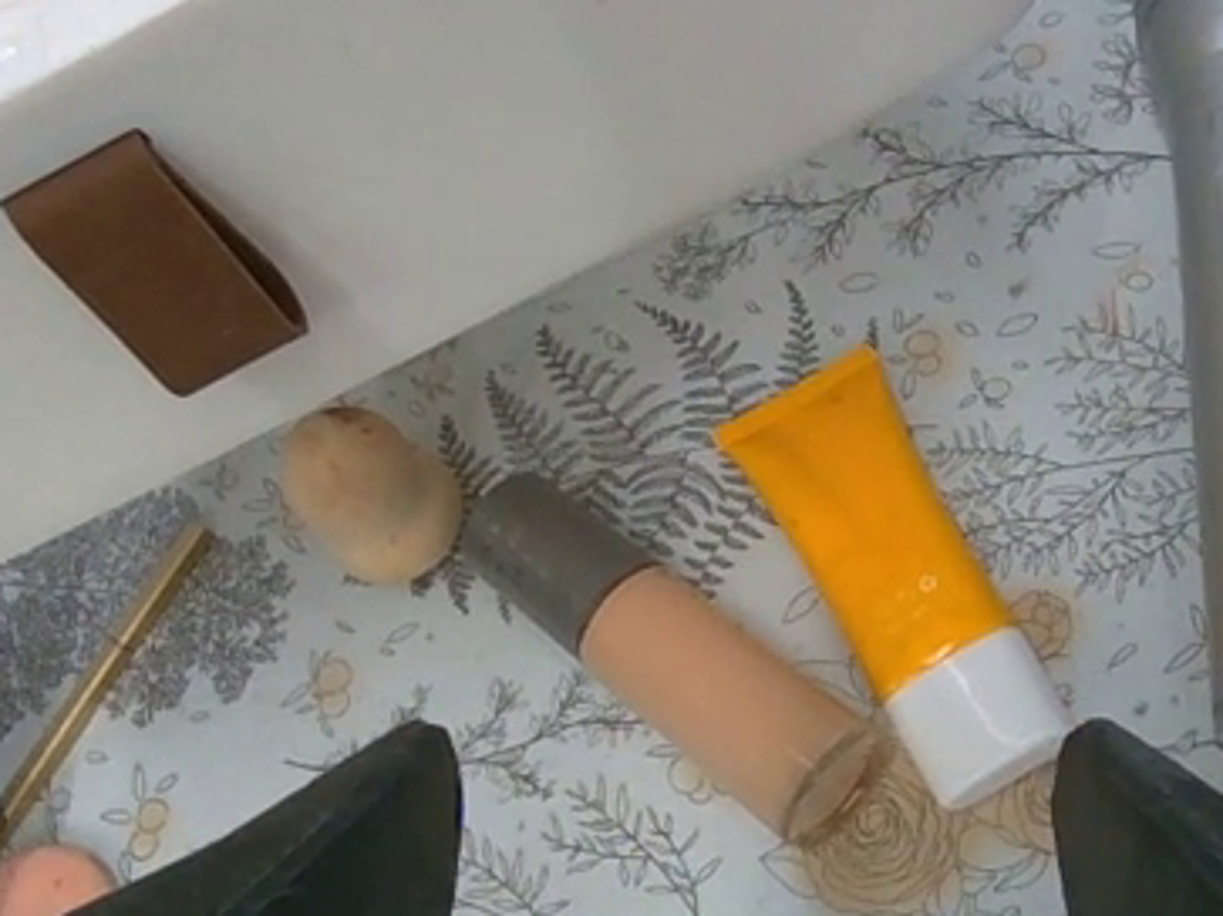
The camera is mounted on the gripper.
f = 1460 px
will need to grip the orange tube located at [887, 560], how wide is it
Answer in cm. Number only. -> 3
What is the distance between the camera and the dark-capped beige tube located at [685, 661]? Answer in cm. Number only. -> 33
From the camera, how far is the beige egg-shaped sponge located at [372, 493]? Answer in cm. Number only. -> 36
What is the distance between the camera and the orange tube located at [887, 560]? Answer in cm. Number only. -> 33
